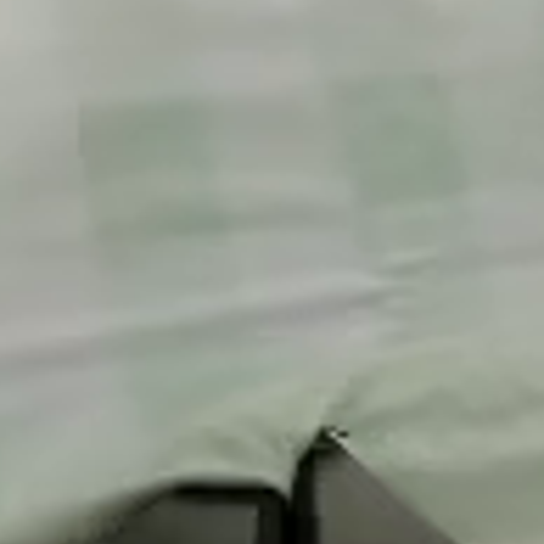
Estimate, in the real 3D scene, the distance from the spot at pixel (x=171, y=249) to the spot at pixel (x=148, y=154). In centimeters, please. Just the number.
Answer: 2.7
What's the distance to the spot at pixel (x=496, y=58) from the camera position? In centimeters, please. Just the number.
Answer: 41.1
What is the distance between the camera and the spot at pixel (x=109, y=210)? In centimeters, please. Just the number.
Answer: 36.5
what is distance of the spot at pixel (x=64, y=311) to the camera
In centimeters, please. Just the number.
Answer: 35.6
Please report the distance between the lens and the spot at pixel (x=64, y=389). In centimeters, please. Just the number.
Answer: 35.3
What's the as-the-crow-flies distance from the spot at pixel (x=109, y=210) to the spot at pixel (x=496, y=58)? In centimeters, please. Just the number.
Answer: 13.1
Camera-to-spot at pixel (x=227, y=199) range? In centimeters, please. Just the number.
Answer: 37.6
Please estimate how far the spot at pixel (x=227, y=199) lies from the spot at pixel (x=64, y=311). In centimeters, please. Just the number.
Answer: 5.6
